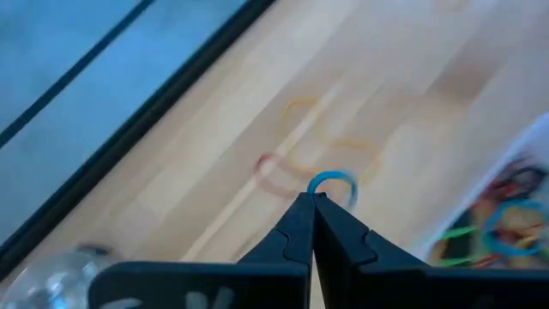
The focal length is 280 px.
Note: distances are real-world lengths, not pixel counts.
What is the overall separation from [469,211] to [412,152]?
80 millimetres

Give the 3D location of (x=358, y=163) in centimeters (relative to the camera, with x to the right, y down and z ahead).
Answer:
(9.1, 0.7, 31.0)

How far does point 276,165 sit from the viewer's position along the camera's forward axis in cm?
32.0

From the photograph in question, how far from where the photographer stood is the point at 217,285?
0.035 meters

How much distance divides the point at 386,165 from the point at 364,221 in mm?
67

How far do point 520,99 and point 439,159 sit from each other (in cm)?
11.8

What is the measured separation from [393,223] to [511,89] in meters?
0.209

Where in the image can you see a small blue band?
(332, 182)

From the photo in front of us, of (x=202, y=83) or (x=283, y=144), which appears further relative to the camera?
(x=202, y=83)

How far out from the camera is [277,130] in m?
0.333

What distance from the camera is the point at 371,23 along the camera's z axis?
36.1 cm

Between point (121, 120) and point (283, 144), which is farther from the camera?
point (121, 120)

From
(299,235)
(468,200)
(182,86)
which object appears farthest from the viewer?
(182,86)

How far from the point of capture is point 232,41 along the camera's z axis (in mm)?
372

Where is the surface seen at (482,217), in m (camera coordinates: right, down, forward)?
(0.203, 0.059, 0.271)

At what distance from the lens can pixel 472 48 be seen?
1.097 feet

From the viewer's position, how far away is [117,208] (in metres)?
0.327

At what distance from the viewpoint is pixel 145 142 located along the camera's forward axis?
0.348 metres
